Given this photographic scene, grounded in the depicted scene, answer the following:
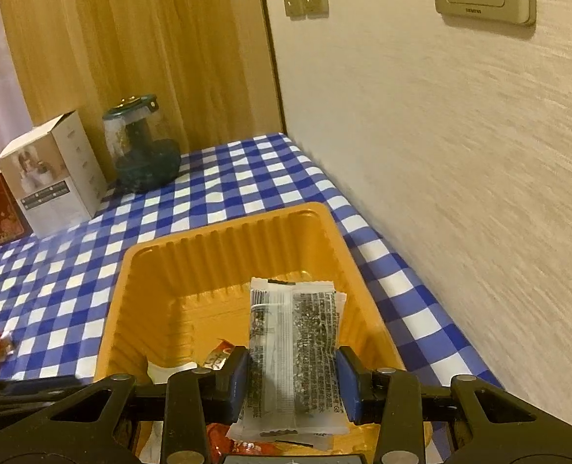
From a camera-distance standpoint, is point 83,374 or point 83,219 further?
point 83,219

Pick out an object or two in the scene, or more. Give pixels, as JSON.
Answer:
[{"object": "clear packet", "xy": [293, 344]}]

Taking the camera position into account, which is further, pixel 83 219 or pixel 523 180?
pixel 83 219

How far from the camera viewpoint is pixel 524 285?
0.678 feet

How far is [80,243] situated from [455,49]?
0.584 m

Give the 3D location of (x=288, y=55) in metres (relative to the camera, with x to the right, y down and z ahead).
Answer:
(0.003, -0.319, 0.607)

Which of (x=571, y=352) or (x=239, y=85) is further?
(x=239, y=85)

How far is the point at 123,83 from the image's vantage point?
0.633 m

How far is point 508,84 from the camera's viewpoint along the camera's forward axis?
0.581 feet

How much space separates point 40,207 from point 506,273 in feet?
2.302

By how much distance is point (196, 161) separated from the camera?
720mm

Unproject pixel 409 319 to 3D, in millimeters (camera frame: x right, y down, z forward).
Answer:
(114, 79, 318)

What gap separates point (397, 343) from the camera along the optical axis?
0.979 feet

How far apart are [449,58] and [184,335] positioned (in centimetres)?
33.7

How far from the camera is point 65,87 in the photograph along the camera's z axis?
595 mm

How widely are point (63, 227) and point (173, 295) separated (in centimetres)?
36.9

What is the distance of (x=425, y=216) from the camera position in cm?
32.3

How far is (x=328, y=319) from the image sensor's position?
5.91 inches
